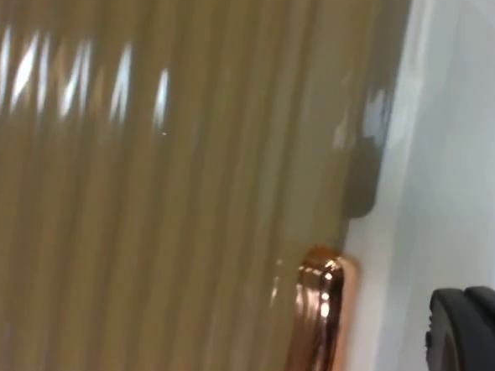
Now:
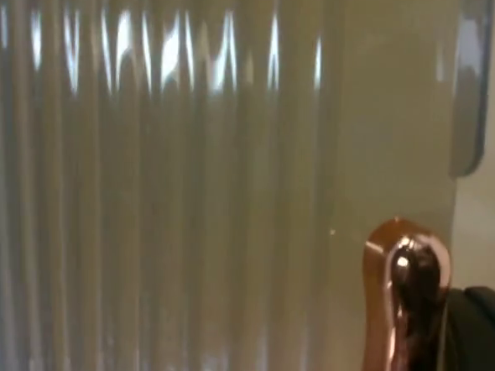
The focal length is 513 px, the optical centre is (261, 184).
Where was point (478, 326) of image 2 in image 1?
on the gripper
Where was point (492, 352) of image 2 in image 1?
on the gripper
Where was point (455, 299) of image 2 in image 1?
on the gripper
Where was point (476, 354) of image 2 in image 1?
on the gripper
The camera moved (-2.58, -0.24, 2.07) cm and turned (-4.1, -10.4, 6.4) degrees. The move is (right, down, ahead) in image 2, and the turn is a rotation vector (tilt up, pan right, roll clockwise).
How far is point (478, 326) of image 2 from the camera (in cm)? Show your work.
Match in image 1: it moves with the camera, so can't triangulate
Depth by eye ≈ 9.7 cm
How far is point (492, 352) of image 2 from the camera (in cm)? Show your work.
Match in image 1: it moves with the camera, so can't triangulate
Depth by eye ≈ 8.8 cm
